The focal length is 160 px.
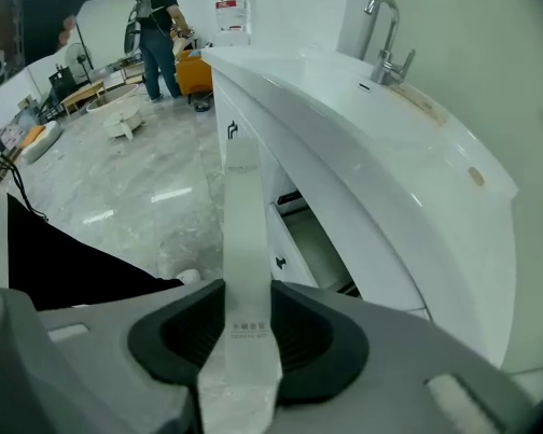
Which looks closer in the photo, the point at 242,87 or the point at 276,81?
the point at 276,81

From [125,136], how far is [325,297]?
7.068ft

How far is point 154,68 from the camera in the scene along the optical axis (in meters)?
1.245

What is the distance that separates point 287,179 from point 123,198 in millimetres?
1206

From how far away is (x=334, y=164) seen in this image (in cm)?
16.5

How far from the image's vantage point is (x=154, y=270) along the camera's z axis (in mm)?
724

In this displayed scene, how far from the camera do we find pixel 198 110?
1.491 m

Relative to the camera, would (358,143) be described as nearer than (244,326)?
No

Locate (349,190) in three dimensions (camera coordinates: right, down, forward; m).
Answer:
(0.080, -0.026, 0.161)

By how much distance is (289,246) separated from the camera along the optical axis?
39.1 cm

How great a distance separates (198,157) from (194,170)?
146 mm

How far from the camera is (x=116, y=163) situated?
1036mm

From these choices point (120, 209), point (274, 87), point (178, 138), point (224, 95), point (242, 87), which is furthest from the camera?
point (178, 138)

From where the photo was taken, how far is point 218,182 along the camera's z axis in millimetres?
1053

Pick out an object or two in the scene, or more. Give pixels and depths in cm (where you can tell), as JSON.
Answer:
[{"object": "long white box", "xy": [246, 217], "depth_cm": 12.1}, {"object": "person", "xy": [159, 28]}, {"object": "drawer", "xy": [310, 240], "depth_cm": 52.8}]

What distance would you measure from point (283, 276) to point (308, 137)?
41.9cm

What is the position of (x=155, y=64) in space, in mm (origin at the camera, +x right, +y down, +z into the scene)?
(-1384, -1901, 1216)

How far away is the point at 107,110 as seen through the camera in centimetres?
95.2
